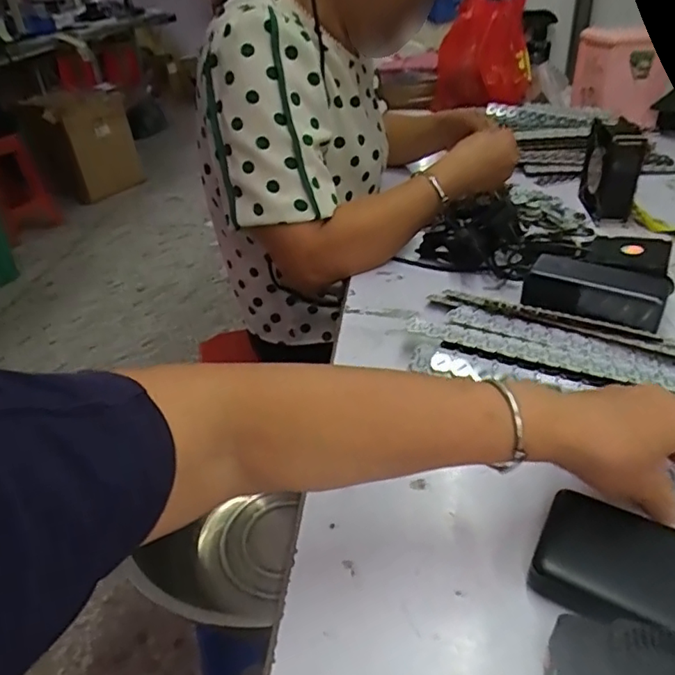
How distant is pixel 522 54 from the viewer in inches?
52.19

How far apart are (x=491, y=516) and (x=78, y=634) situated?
978 mm

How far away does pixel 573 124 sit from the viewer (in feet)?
3.514

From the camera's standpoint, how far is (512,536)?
0.373 m

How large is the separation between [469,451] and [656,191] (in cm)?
74.1

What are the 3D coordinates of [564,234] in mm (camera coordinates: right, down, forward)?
(306, -138, 753)

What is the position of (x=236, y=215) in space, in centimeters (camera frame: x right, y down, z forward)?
(-12.1, -14.7, 67.1)

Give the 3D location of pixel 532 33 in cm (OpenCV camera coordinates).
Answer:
(46.4, -72.3, 132.8)

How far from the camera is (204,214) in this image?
8.394 ft

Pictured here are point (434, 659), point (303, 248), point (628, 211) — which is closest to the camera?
point (434, 659)

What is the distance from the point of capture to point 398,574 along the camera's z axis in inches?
14.24

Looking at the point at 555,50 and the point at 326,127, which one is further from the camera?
the point at 555,50

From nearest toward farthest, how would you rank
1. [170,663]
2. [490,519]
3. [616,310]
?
[490,519], [616,310], [170,663]

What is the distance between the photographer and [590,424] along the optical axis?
1.080 feet

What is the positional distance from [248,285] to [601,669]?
27.02 inches

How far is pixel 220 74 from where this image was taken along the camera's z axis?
676 mm

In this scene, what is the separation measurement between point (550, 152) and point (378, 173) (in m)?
0.389

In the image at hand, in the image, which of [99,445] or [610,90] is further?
[610,90]

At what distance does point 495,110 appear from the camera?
1101 mm

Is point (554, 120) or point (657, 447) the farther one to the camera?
point (554, 120)

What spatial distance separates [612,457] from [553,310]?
0.860ft

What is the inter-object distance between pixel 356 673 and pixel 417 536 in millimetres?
95

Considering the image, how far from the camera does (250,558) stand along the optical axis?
78.7cm
